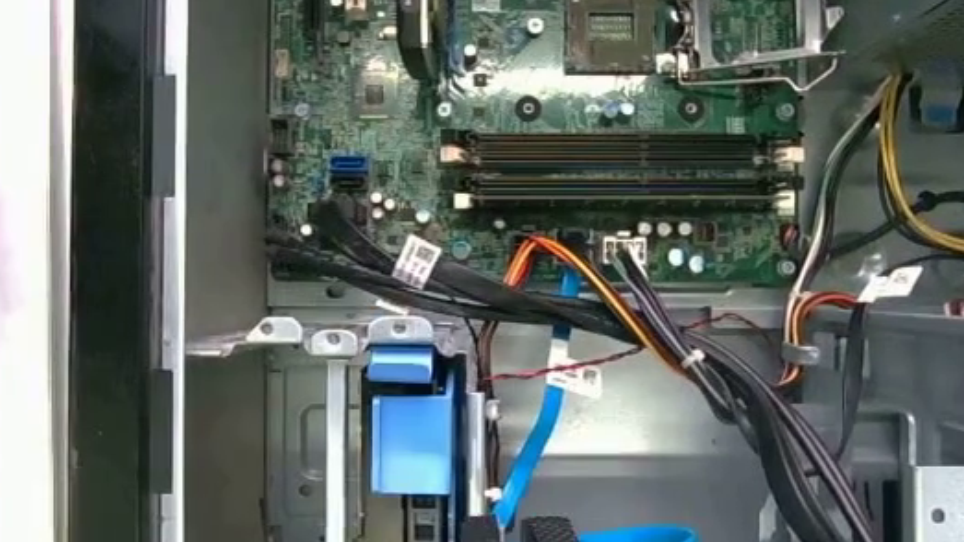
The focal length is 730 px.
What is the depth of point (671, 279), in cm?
33.9
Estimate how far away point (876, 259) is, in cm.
34.5
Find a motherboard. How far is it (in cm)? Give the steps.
Location: (618, 41)
Opposite edges: (271, 52), (764, 52)
Size in the image = 764 - 271 = 493 px
True size ≈ 22.5 cm
Depth = focal length · true size / size in the image = 730 · 22.5 / 493 = 33.3 cm
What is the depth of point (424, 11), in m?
0.275
